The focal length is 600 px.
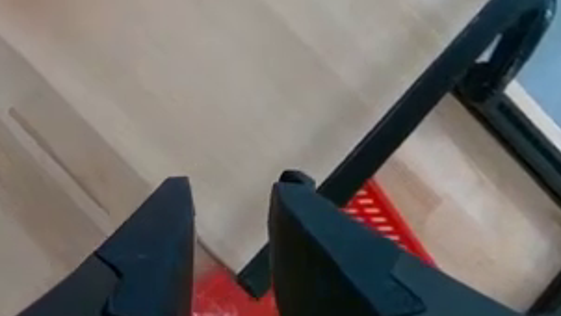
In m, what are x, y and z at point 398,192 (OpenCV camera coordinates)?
(0.080, 0.023, 0.450)

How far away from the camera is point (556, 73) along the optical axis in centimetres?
161.6

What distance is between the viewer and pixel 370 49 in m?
0.279

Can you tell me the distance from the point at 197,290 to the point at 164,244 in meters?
0.341

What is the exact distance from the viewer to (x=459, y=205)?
1.526 feet

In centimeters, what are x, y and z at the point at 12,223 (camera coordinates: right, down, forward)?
(-17.2, 4.3, 36.8)

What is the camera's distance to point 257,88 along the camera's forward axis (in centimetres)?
26.3

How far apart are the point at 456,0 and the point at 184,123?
0.141 metres

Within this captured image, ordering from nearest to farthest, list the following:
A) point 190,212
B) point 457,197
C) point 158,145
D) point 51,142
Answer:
1. point 190,212
2. point 158,145
3. point 51,142
4. point 457,197

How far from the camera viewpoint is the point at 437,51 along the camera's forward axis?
289 millimetres

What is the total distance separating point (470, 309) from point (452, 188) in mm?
408

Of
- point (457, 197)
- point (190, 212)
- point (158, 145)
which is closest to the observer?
point (190, 212)

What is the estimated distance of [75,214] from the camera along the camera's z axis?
0.381 metres

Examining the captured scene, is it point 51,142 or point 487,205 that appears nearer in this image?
point 51,142

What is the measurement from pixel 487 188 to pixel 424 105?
9.46 inches

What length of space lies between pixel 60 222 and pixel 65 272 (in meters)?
0.032

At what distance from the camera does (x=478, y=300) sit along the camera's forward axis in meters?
0.070

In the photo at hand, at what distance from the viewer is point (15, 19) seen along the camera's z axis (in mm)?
231

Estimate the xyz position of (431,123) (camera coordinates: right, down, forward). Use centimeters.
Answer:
(10.6, -2.6, 45.8)

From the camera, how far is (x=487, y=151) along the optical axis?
18.54 inches

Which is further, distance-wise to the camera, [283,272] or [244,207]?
[244,207]

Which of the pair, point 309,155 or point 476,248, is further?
point 476,248

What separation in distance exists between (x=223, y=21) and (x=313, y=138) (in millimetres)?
64
